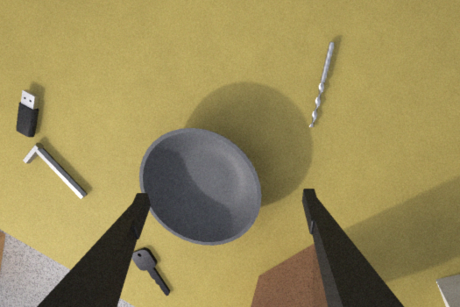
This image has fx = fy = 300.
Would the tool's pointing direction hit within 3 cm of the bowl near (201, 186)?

no

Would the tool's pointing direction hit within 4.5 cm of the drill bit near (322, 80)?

no

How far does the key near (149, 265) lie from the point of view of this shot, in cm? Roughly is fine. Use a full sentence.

The camera depth at the key near (149, 265) is 28 cm.

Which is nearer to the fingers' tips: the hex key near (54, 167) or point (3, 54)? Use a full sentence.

Measured against the hex key near (54, 167) and point (3, 54), the gripper tips sit closer to the hex key near (54, 167).

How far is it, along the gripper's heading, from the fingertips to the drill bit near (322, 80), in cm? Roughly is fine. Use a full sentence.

Along where the gripper points, the separation between its tips and the drill bit near (322, 80) is 8 cm.

